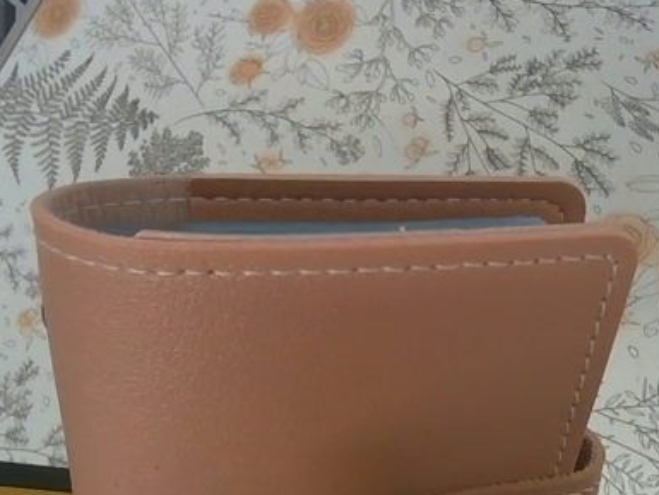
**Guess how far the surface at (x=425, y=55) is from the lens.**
38.7 centimeters.

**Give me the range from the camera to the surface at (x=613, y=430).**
28.5 centimeters.

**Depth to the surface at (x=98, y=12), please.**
50.3 centimeters.

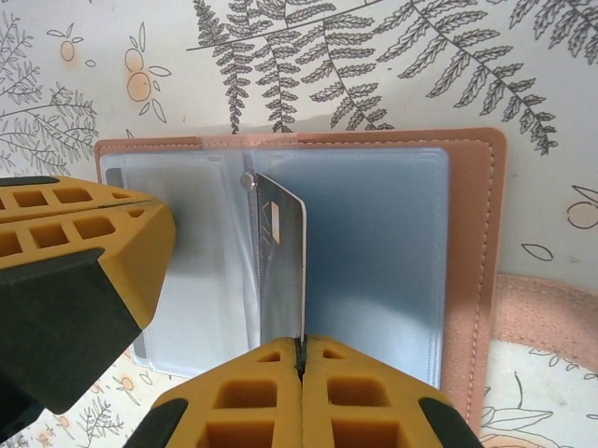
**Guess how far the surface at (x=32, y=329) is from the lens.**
9.2 centimeters.

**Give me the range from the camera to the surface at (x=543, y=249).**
10.0 centimeters.

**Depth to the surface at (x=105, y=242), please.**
10.5 centimeters.

